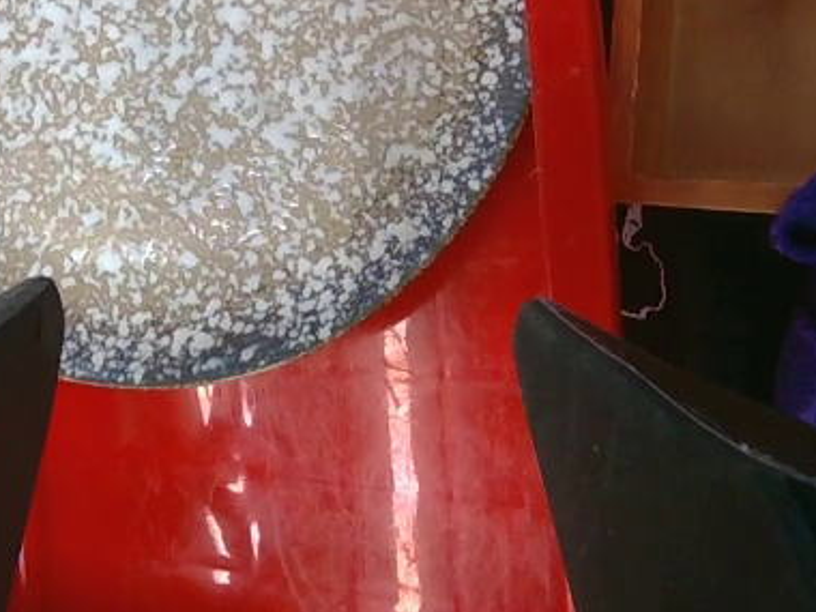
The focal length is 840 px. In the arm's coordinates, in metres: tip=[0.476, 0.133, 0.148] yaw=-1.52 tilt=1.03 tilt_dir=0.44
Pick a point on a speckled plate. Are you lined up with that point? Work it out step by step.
Speckled plate: pixel (149, 16)
Going straight down, the gripper lands at: (504, 287)
Offset right in the picture ~ -0.108 m
Offset up in the picture ~ 0.091 m
Picture right, in the arm's axes = (cos(yaw), sin(yaw)) = (cos(-1.52), sin(-1.52)) = (0.051, -0.999)
Picture up, in the arm's axes = (-sin(yaw), cos(yaw)) = (0.999, 0.051)
Move = offset right * picture right + offset up * picture up = -0.108 * (0.051, -0.999) + 0.091 * (0.999, 0.051) = (0.085, 0.113) m
Goal = tip + move = (0.476, 0.133) + (0.085, 0.113) = (0.561, 0.246) m
Distance to move = sqrt(0.085**2 + 0.113**2) = 0.141 m
Lined up (within 0.02 m)? 0.141 >= 0.02, so no
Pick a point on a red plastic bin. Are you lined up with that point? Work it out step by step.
Red plastic bin: pixel (316, 533)
Going straight down, the gripper lands at: (504, 287)
Offset right in the picture ~ -0.070 m
Offset up in the picture ~ -0.087 m
Picture right, in the arm's axes = (cos(yaw), sin(yaw)) = (cos(-1.52), sin(-1.52)) = (0.051, -0.999)
Picture up, in the arm's axes = (-sin(yaw), cos(yaw)) = (0.999, 0.051)
Move = offset right * picture right + offset up * picture up = -0.070 * (0.051, -0.999) + (-0.087) * (0.999, 0.051) = (-0.090, 0.065) m
Goal = tip + move = (0.476, 0.133) + (-0.090, 0.065) = (0.386, 0.198) m
Distance to move = sqrt((-0.090)**2 + 0.065**2) = 0.111 m
Lined up (within 0.02 m)? 0.111 >= 0.02, so no
